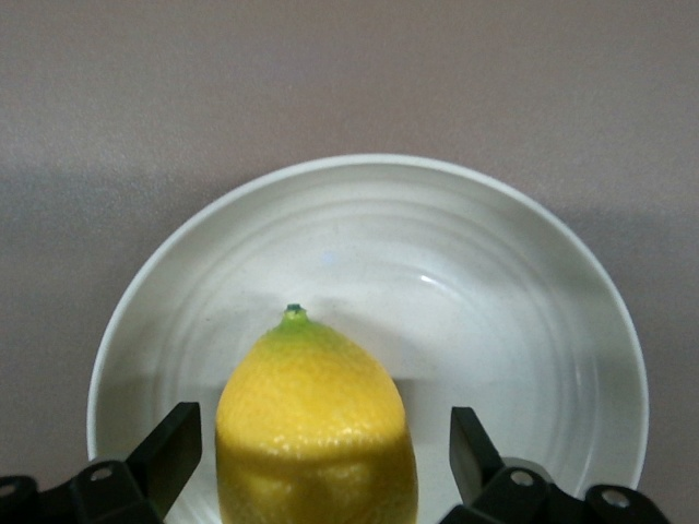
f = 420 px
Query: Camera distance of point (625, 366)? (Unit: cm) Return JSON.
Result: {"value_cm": 15}
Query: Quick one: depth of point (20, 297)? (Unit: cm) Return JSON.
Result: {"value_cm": 16}
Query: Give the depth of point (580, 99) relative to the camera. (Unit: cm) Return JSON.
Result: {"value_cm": 16}
